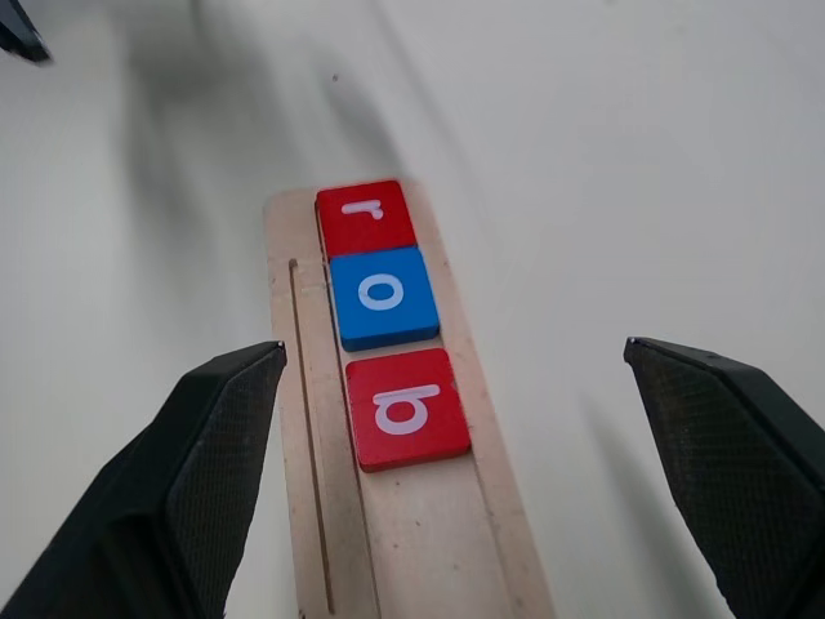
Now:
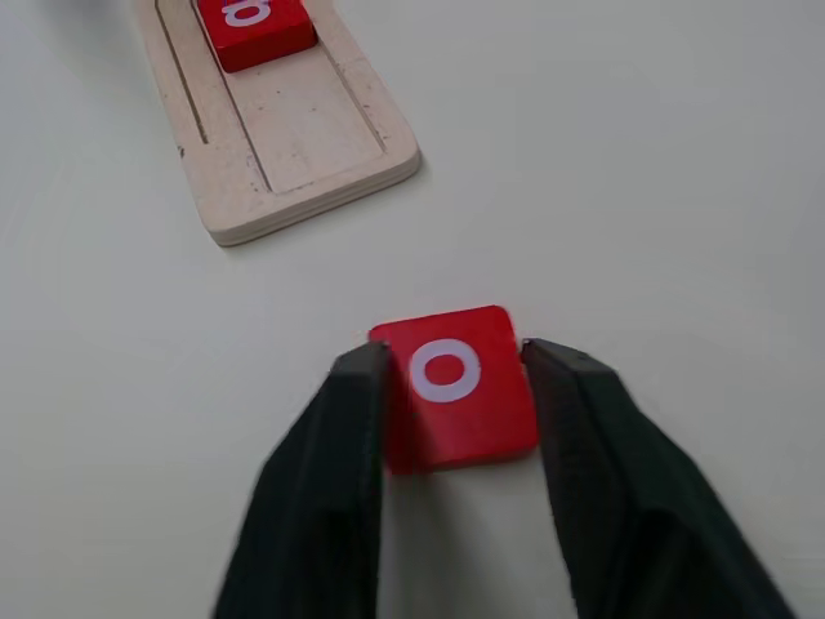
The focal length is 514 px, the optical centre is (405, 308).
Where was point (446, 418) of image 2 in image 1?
out of view
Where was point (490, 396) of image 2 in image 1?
out of view
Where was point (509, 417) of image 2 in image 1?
out of view
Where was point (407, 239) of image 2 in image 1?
out of view
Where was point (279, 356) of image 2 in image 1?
out of view
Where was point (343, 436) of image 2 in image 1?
on the gripper
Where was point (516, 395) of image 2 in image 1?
out of view
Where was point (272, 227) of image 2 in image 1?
out of view
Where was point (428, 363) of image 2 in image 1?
out of view
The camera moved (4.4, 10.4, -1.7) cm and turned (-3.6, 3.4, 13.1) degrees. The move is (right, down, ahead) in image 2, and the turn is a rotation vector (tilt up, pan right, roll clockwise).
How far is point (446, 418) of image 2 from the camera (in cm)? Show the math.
In image 1: out of view, so can't triangulate
Depth ~ 9.4 cm
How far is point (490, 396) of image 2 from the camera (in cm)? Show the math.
In image 1: out of view, so can't triangulate
Depth ~ 9.6 cm
